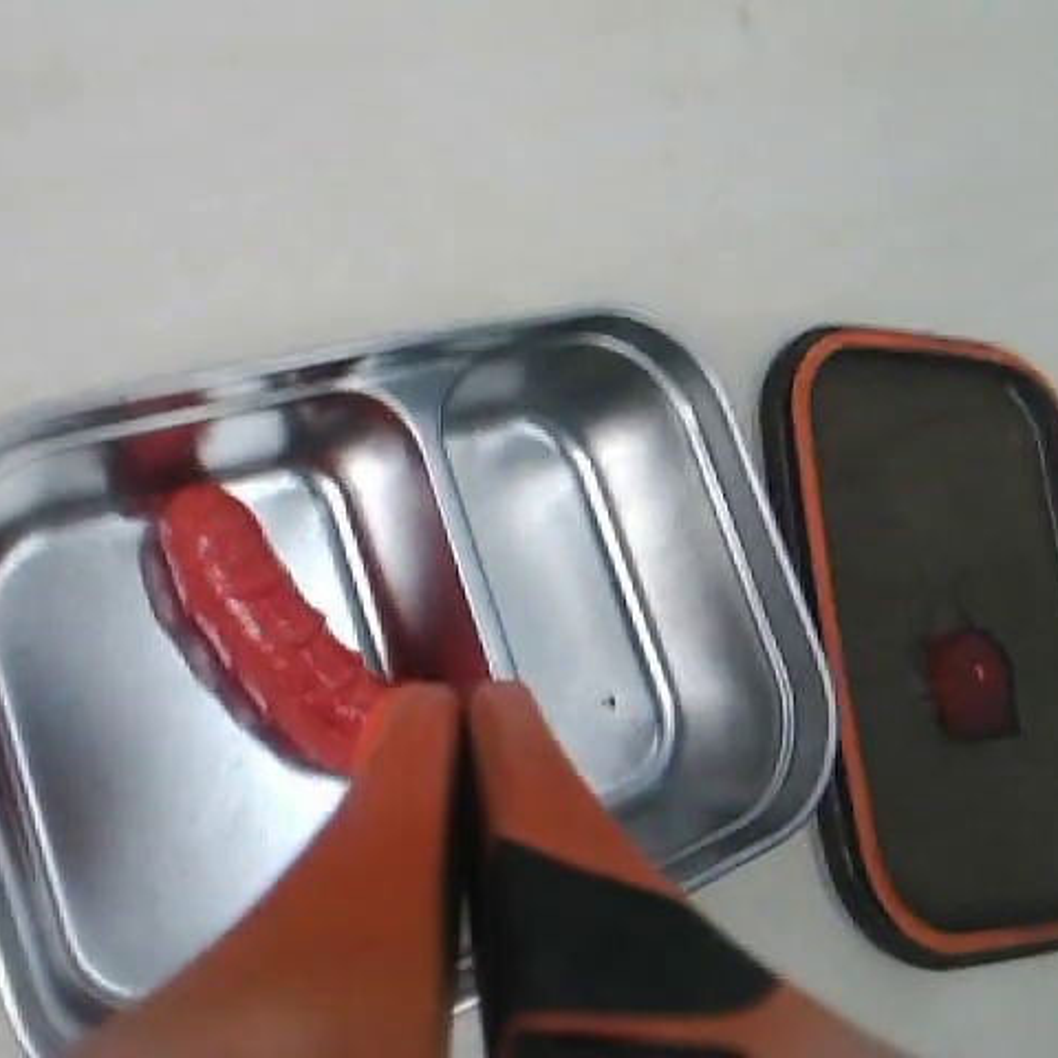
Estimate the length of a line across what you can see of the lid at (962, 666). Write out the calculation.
Real size ~ 22.2 cm
Edge pixels: (907, 334), (1010, 954)
Size in the image = sqrt((1010 - 907)**2 + (954 - 334)**2) = 628 px
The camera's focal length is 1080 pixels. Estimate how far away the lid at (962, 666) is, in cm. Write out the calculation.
Distance from the camera = focal length * real size / size in the image = 1080 * 22.2 / 628 = 38.2 cm
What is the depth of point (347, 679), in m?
0.29
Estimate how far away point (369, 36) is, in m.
0.37
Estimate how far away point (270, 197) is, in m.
0.34
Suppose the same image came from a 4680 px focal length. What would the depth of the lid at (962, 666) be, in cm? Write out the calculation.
Distance from the camera = focal length * real size / size in the image = 4680 * 22.2 / 628 = 165.4 cm
